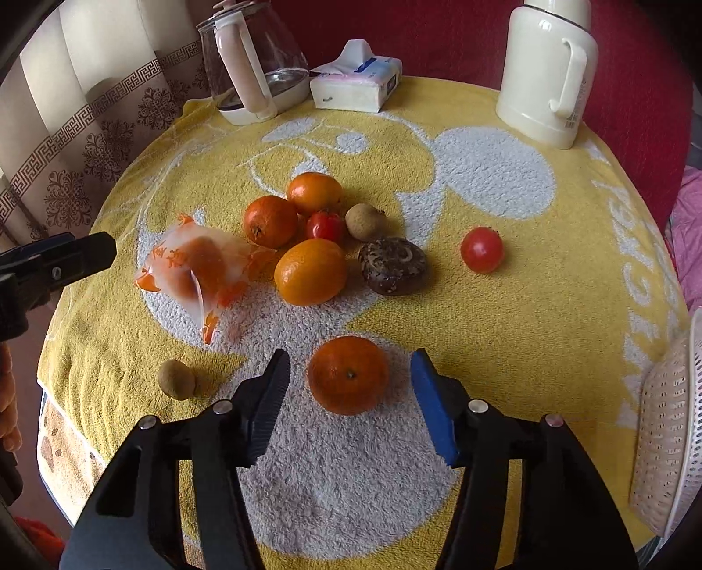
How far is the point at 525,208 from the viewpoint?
7.45 inches

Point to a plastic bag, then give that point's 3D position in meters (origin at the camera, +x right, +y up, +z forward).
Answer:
[197, 268], at (-0.094, 0.012, 0.149)

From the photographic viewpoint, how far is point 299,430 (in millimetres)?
135

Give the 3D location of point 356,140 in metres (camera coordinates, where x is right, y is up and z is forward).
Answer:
(0.009, 0.151, 0.247)

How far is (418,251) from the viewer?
0.531 feet

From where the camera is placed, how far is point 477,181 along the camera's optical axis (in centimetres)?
20.8

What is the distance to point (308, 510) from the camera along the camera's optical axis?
109mm

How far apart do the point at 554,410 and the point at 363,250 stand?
0.524 ft

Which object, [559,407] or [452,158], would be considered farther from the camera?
[452,158]

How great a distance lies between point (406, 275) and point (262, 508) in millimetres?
160

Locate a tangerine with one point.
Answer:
[348,380]

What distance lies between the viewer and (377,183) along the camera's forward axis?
0.220m

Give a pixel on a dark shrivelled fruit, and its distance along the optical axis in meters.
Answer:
[392,264], 0.151 meters

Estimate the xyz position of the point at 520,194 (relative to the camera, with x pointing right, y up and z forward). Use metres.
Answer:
(0.156, 0.084, 0.197)

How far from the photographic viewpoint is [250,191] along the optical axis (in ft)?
0.782

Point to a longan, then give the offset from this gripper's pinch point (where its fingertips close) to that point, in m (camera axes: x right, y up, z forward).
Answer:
(363, 222), offset (0.009, 0.080, 0.045)

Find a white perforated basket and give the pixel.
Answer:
(667, 439)

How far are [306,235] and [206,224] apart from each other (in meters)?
0.110

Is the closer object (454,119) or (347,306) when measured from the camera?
(347,306)

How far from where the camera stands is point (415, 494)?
0.109 metres

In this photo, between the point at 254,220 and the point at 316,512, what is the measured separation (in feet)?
0.615

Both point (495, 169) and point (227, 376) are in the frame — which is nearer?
point (227, 376)

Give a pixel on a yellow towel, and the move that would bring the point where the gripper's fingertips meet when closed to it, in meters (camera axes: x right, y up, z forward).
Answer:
(439, 316), offset (0.055, 0.019, 0.029)
